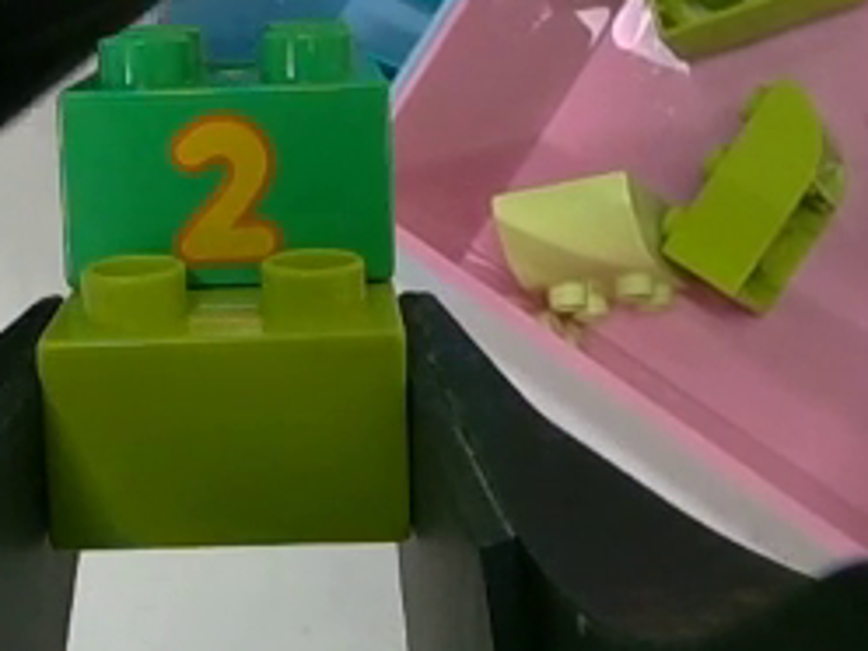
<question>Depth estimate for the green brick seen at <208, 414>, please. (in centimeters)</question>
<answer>Around 12.0 centimeters.</answer>
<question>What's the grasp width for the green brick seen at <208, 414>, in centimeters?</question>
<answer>Probably around 3.1 centimeters.</answer>
